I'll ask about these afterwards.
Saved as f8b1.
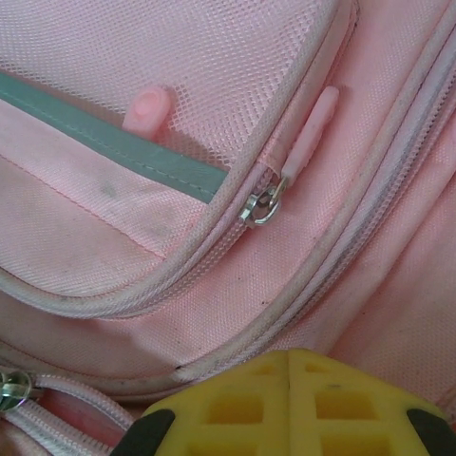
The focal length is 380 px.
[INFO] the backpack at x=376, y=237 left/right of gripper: right
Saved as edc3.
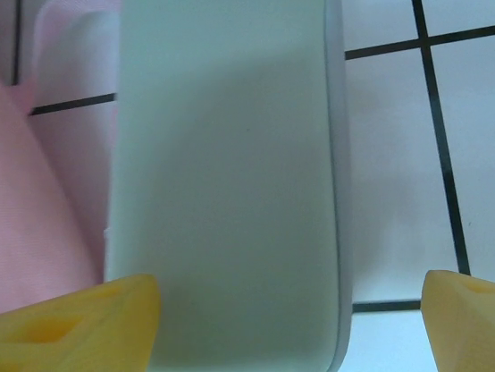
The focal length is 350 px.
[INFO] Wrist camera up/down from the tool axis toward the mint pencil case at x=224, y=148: up
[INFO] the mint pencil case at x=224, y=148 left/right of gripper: left
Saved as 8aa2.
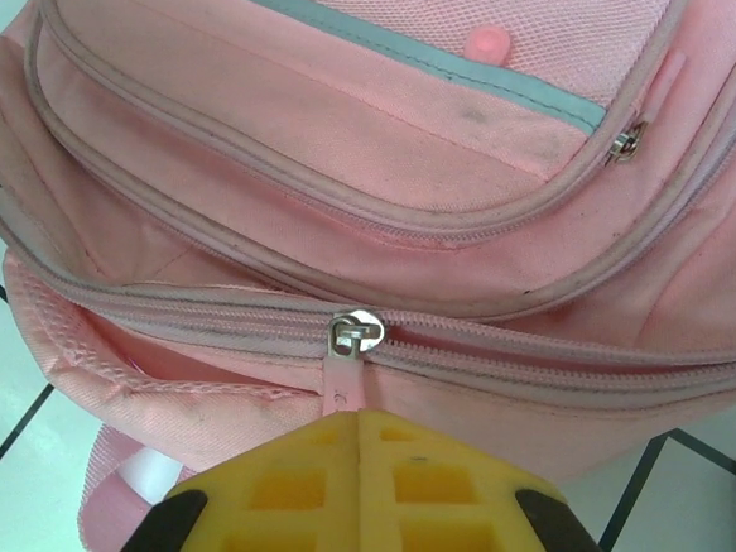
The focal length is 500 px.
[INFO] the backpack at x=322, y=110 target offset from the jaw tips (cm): 1.0 to the left, then 4.3 up, then 9.3 forward
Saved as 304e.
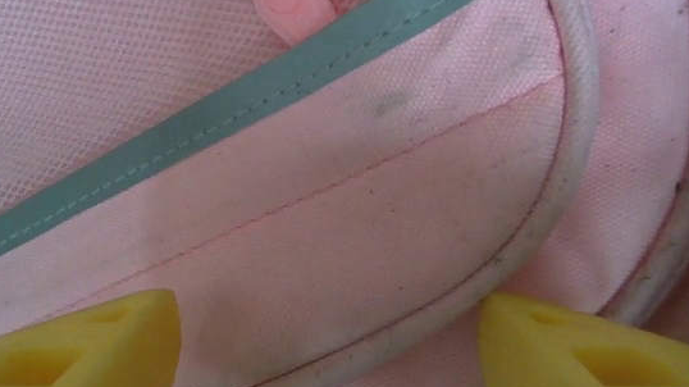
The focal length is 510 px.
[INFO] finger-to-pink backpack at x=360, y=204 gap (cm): 2.2
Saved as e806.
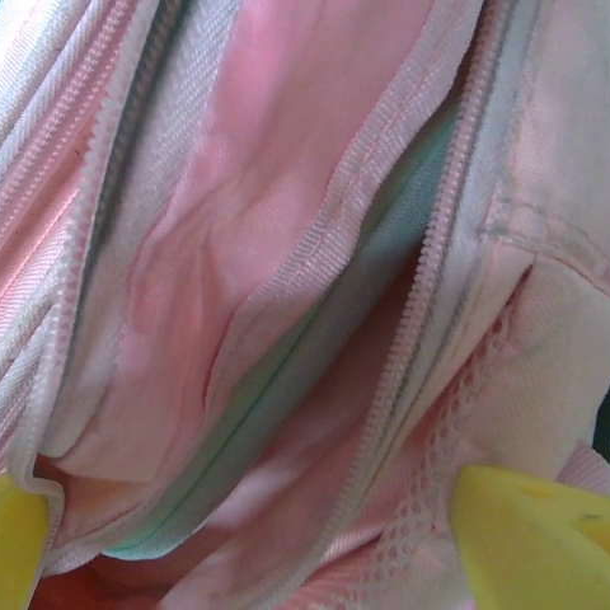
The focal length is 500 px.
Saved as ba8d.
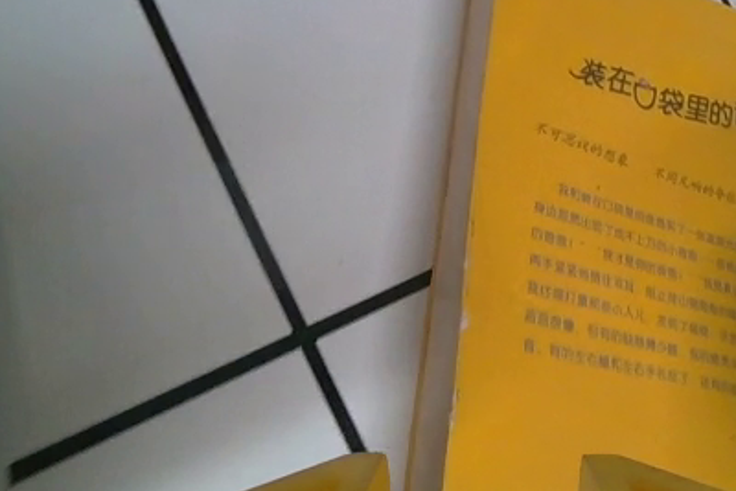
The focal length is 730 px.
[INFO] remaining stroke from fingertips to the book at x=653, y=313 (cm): 9.4
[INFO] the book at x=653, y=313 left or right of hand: right
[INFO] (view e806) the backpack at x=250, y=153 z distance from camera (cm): 9.3
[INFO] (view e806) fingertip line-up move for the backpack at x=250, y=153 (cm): 0.0 to the right, then 5.7 up
